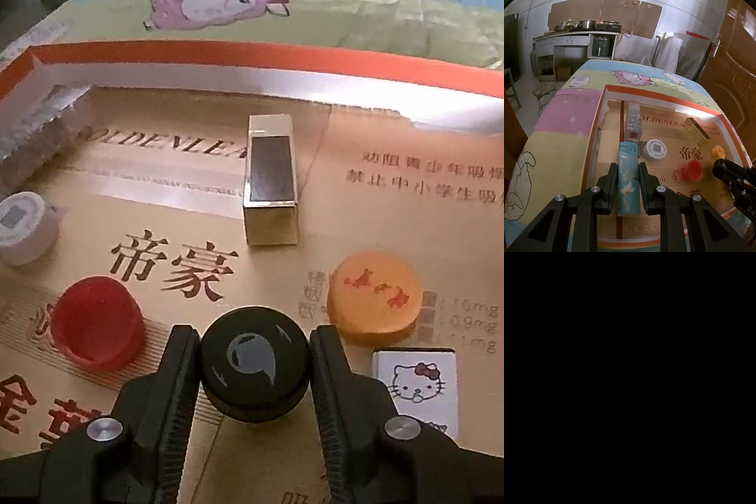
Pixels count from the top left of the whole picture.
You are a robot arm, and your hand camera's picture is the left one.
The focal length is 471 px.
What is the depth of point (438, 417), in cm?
11.1
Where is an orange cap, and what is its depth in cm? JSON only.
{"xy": [374, 292], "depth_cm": 13.6}
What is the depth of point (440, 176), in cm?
18.4
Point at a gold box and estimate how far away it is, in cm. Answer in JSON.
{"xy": [270, 180], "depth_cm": 16.3}
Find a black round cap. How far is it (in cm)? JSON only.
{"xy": [255, 364], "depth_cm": 11.3}
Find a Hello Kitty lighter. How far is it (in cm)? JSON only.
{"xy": [410, 382], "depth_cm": 11.8}
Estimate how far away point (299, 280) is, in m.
0.158
